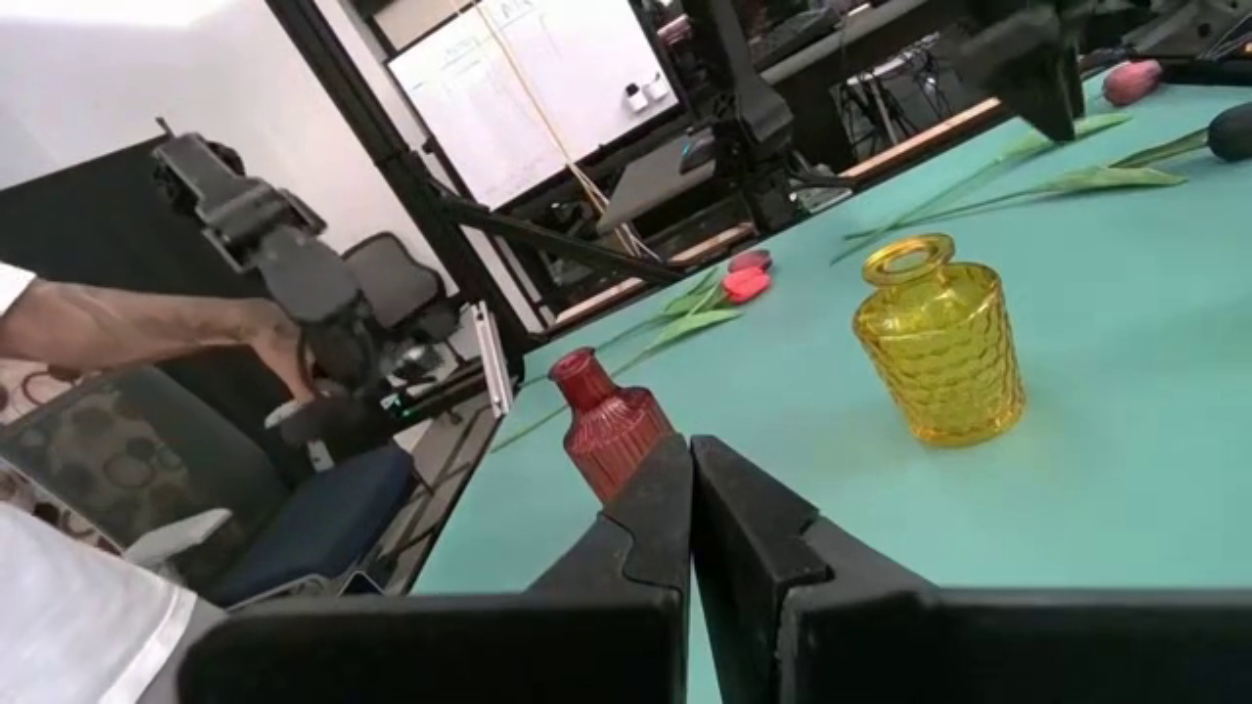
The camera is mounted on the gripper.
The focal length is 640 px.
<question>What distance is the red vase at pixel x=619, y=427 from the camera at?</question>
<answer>Approximately 13.3 in.</answer>
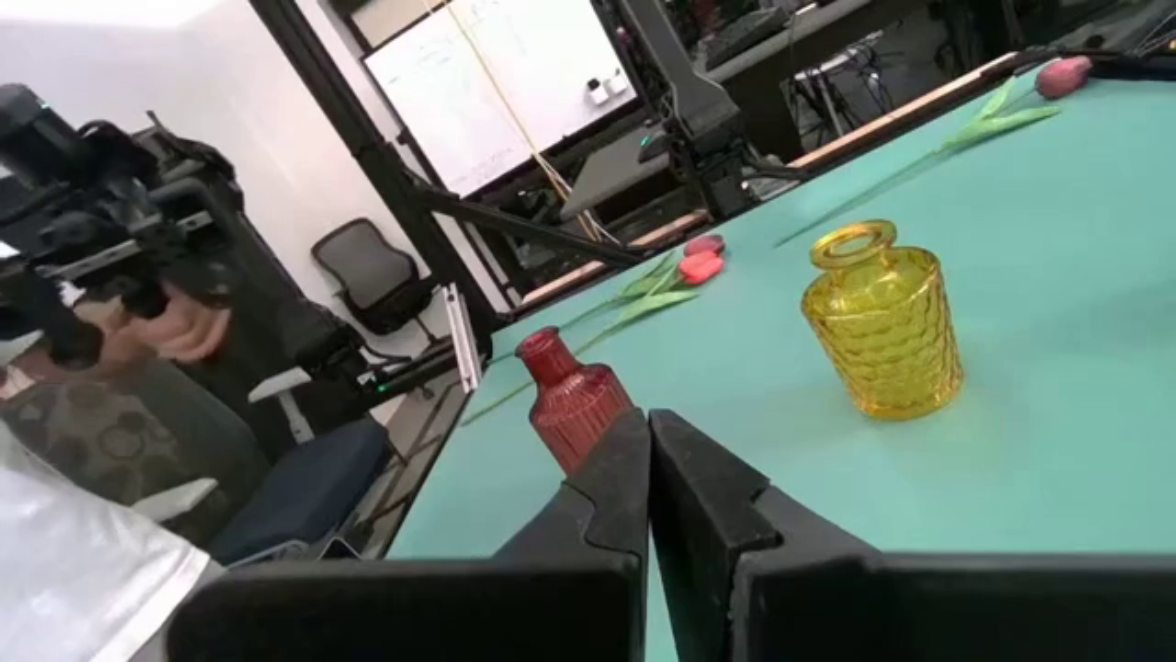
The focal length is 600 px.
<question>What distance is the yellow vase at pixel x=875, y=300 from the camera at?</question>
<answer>Approximately 11.6 in.</answer>
